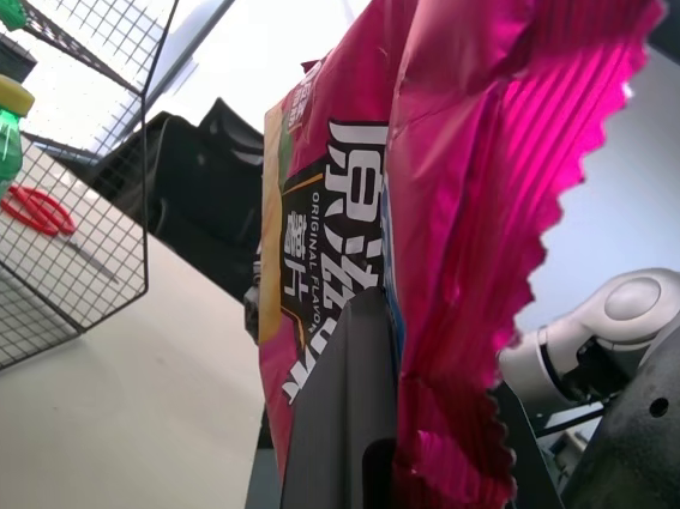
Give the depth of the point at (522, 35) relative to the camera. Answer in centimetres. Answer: 5.9
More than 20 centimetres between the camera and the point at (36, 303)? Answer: Yes
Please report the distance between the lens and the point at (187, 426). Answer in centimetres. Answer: 42.7
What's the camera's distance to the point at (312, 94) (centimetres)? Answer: 13.0
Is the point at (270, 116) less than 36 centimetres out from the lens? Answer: Yes
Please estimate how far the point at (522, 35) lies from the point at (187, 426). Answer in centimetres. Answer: 44.3
